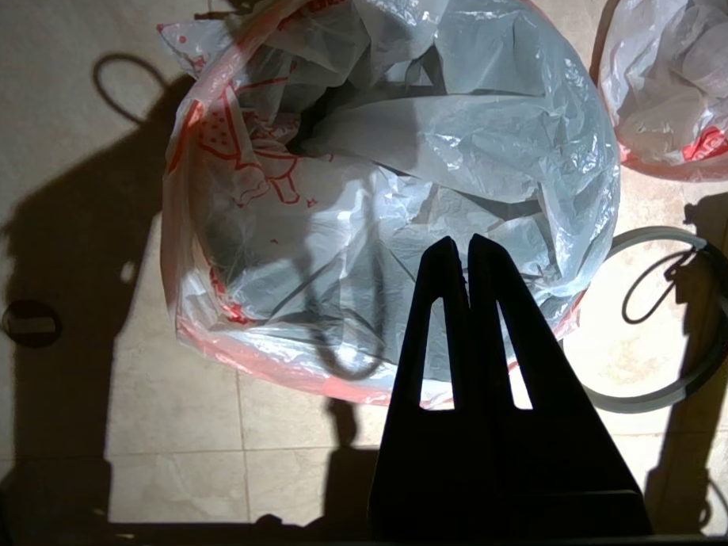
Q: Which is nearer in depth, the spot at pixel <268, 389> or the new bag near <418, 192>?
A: The new bag near <418, 192>.
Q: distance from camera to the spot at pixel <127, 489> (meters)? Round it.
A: 0.70 m.
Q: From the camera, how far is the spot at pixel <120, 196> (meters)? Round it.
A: 0.59 m.
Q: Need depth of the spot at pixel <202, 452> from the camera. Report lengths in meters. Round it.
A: 0.68 m.
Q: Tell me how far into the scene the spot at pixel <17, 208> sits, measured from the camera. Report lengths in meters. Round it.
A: 0.59 m.
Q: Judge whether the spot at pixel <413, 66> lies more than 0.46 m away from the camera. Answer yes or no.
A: No.
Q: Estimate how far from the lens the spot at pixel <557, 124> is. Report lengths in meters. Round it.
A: 0.29 m.
